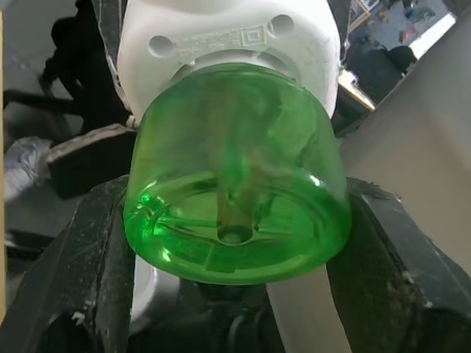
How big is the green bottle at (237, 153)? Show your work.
Real span ≈ 4.4 cm
Edges: (237, 64), (237, 283)
Apparent span = 283 - 64 = 219 px
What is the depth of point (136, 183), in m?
0.075
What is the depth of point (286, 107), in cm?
7.9
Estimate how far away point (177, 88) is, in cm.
8.6
